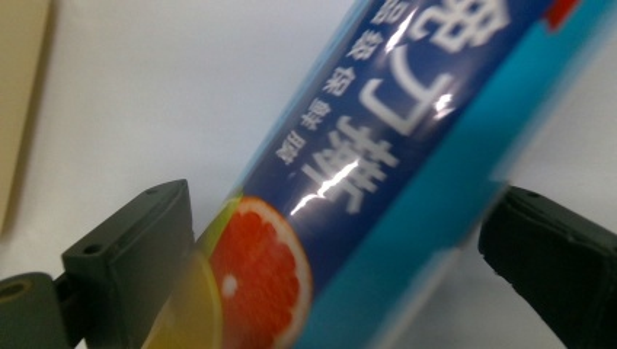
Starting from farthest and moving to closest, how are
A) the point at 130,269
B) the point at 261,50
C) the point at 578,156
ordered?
the point at 261,50 > the point at 578,156 > the point at 130,269

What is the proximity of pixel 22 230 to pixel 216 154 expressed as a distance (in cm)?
9.6

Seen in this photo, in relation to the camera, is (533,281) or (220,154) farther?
(220,154)

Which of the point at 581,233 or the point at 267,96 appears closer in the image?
the point at 581,233

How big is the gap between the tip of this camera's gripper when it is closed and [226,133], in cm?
4.8

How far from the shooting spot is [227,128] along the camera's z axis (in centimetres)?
12.3

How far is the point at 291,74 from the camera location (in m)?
0.12

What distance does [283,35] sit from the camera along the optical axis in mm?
120

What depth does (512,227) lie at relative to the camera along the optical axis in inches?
3.01

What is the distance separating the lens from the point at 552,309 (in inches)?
2.76

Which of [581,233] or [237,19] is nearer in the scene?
[581,233]

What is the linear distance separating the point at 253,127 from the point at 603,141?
0.380ft

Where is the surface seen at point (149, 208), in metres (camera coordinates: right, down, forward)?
(-0.037, 0.008, 0.074)

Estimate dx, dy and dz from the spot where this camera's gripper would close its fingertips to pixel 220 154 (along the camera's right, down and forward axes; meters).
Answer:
(-0.043, -0.014, 0.010)

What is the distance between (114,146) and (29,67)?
49 mm

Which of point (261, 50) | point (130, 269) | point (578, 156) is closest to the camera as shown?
point (130, 269)

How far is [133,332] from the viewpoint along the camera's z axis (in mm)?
65

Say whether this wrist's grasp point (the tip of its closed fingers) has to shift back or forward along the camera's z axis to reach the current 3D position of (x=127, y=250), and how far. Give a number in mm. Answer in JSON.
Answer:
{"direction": "back", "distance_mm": 50}

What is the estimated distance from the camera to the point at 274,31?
0.396 ft

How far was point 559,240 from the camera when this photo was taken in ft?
0.22

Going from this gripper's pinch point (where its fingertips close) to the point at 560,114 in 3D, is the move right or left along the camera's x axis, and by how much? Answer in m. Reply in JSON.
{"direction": "right", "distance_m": 0.073}

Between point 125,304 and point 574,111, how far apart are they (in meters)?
0.14

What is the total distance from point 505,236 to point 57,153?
0.17m

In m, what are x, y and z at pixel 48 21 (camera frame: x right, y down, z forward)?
(-0.114, -0.068, 0.139)

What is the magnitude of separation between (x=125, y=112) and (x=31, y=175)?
5.3 cm

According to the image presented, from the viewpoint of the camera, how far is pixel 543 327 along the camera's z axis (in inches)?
4.04

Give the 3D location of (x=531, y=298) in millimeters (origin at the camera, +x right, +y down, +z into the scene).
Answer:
(54, 30, 75)
